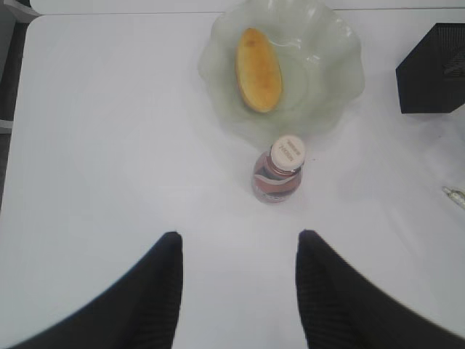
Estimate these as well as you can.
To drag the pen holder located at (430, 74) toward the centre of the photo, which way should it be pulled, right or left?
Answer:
left
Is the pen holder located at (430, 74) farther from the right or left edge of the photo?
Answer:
left
